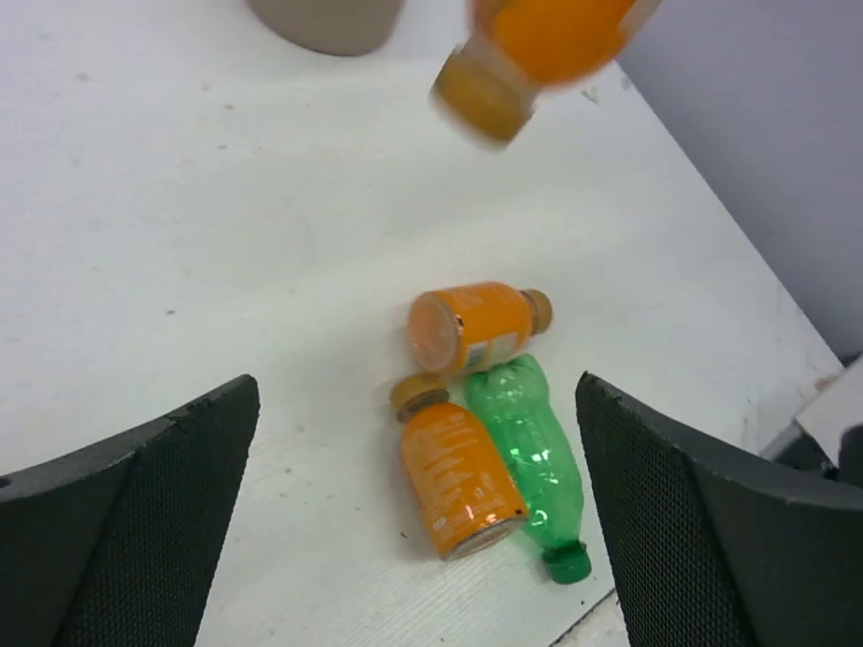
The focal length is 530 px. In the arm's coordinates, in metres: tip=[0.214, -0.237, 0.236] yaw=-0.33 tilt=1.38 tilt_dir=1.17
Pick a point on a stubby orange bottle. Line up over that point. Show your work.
Stubby orange bottle: at (529, 47)
Where the gripper would land: (300, 534)
Gap right in the image ≈ 0.024 m
Gap up in the image ≈ 0.120 m
Image right, in the arm's axes = (cos(yaw), sin(yaw)) = (cos(-0.33), sin(-0.33)) = (0.946, -0.324)
Image up, in the arm's axes = (-sin(yaw), cos(yaw)) = (0.324, 0.946)
Move = gap right * image right + gap up * image up = 0.024 * (0.946, -0.324) + 0.120 * (0.324, 0.946) = (0.062, 0.106) m
Target = tip + move = (0.214, -0.237) + (0.062, 0.106) = (0.276, -0.131) m
Distance to move = sqrt(0.062^2 + 0.106^2) = 0.123 m
Lined up already (within 0.02 m)? 0.123 >= 0.02, so no
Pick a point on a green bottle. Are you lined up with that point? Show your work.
Green bottle: at (507, 396)
Where the gripper would land: (300, 534)
Gap right in the image ≈ 0.123 m
Gap up in the image ≈ 0.089 m
Image right, in the arm's axes = (cos(yaw), sin(yaw)) = (cos(-0.33), sin(-0.33)) = (0.946, -0.324)
Image up, in the arm's axes = (-sin(yaw), cos(yaw)) = (0.324, 0.946)
Move = gap right * image right + gap up * image up = 0.123 * (0.946, -0.324) + 0.089 * (0.324, 0.946) = (0.145, 0.044) m
Target = tip + move = (0.214, -0.237) + (0.145, 0.044) = (0.359, -0.193) m
Distance to move = sqrt(0.145^2 + 0.044^2) = 0.152 m
Lined up (within 0.02 m)? 0.152 >= 0.02, so no
